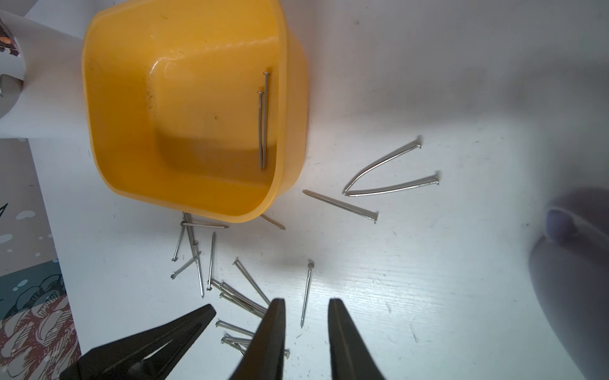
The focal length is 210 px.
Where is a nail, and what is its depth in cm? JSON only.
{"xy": [373, 215], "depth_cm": 19.2}
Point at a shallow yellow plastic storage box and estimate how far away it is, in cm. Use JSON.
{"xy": [176, 58], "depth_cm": 25.1}
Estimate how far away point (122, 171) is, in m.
0.241
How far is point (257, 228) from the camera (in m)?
0.244
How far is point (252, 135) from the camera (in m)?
0.226
